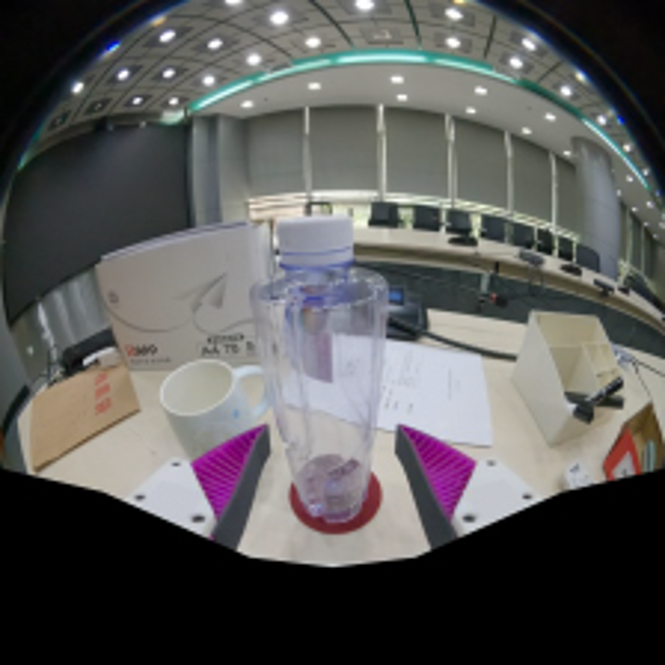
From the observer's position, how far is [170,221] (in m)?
3.33

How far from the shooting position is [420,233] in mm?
2021

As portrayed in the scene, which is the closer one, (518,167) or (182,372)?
(182,372)

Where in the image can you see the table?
(120, 446)

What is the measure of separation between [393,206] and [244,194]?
2.88 m

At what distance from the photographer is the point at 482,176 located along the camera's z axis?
3774 mm

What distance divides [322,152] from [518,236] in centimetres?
412.8

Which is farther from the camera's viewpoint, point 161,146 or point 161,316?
point 161,146

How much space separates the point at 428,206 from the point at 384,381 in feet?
15.27

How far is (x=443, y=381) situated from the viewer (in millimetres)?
364

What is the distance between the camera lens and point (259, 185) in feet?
14.77

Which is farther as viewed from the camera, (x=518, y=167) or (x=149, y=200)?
(x=518, y=167)

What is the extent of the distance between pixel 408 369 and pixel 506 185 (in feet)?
18.44

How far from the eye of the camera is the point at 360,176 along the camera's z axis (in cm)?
423.6

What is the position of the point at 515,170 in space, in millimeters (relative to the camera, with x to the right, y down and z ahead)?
(3706, -3284, 3455)

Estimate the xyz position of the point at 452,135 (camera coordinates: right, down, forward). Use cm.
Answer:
(227.5, -375.9, 345.0)

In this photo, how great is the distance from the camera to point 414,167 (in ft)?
13.11

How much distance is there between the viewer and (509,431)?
264 mm
